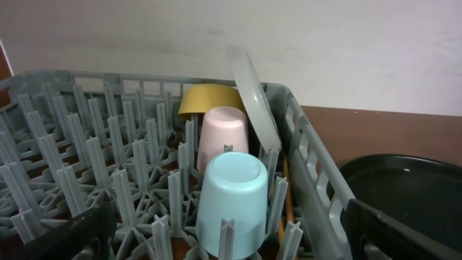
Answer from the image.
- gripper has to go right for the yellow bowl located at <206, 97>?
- No.
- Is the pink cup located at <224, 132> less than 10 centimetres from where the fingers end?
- No.
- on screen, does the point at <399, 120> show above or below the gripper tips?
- Above.
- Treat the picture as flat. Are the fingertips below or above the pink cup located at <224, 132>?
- Below.
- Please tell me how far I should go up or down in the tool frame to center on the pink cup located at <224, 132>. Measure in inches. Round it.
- 2 inches down.
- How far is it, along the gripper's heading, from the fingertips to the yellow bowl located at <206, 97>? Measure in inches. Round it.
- 11 inches.
